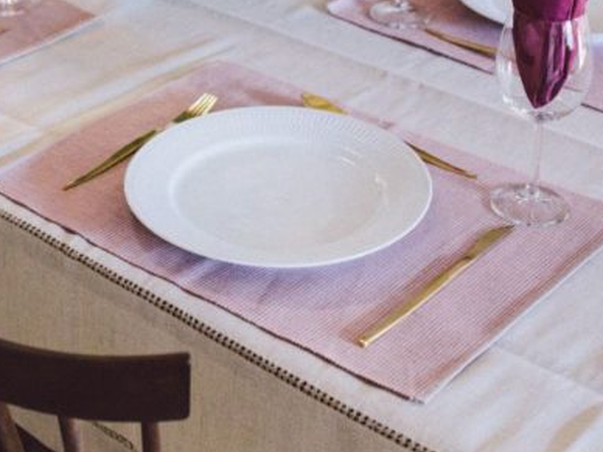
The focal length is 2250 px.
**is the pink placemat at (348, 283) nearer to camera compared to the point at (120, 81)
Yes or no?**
yes

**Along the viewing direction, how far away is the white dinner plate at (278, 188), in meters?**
roughly 2.1m

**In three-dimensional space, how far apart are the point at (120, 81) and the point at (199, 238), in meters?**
roughly 0.3m

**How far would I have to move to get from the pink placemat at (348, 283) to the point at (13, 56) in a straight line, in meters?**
roughly 0.5m

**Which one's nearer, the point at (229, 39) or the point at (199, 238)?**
the point at (199, 238)

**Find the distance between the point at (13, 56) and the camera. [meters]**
roughly 2.3m

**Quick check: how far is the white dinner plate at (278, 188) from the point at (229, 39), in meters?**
roughly 0.3m

